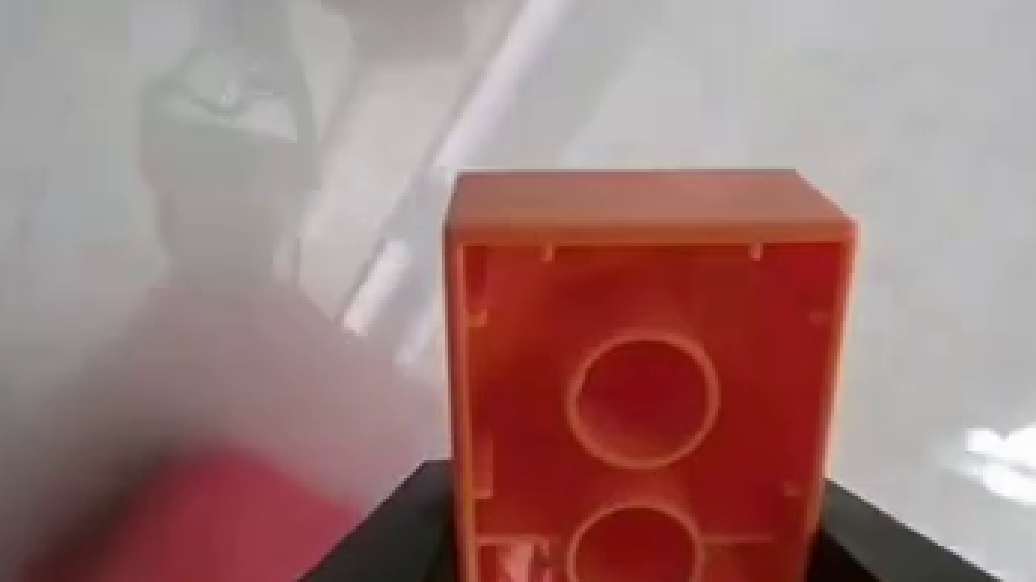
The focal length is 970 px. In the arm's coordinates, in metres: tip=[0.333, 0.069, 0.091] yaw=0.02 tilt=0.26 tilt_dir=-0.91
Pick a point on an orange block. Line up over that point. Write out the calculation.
Orange block: pixel (645, 565)
Spot straight below the gripper: (604, 506)
Gap right in the image ≈ -0.003 m
Gap up in the image ≈ 0.014 m (measured parallel to the ground, though from here the point appears below the landing spot)
Image right, in the arm's axes = (cos(yaw), sin(yaw)) = (cos(0.02), sin(0.02)) = (1.000, 0.020)
Image up, in the arm's axes = (-sin(yaw), cos(yaw)) = (-0.020, 1.000)
Move = gap right × image right + gap up × image up = -0.003 × (1.000, 0.020) + 0.014 × (-0.020, 1.000) = (-0.003, 0.014) m
Target = tip + move = (0.333, 0.069) + (-0.003, 0.014) = (0.330, 0.083) m
Distance to move = √((-0.003)² + 0.014²) = 0.014 m
Already lined up (within 0.02 m)? 0.014 < 0.02, so yes
